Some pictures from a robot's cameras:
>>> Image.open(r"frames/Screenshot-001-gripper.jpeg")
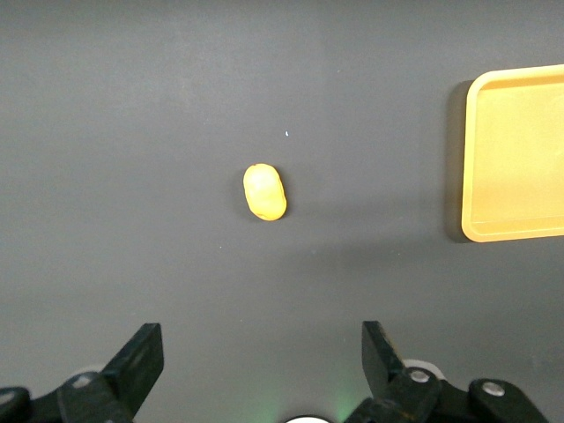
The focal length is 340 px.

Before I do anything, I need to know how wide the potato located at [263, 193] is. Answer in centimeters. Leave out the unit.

6.2

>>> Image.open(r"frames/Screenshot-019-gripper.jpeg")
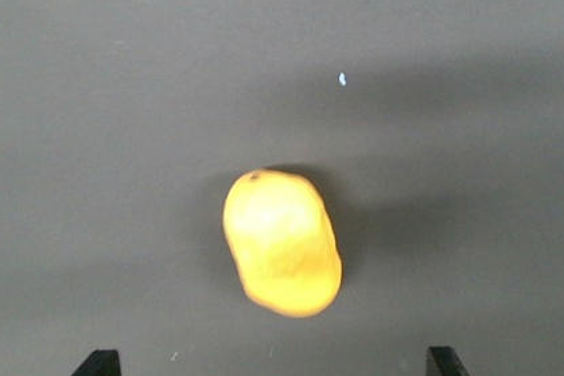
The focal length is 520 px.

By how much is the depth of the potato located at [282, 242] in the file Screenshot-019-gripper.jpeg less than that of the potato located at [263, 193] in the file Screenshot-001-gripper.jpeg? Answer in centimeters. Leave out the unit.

23.8

